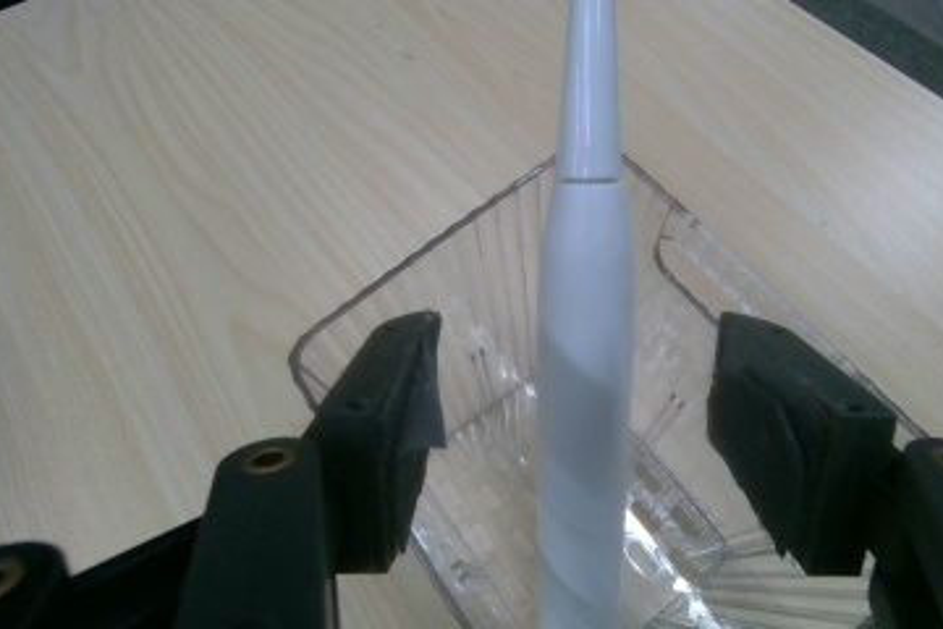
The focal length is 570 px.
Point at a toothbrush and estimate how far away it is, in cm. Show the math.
Position in the image: (588, 229)
Endpoints: (540, 314), (632, 314)
Size in the image = 632 - 540 = 92 px
True size: about 2.1 cm
Depth = focal length * true size / size in the image = 570 * 2.1 / 92 = 13.0 cm
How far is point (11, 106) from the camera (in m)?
0.304
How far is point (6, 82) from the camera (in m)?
0.312
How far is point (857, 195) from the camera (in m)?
0.273
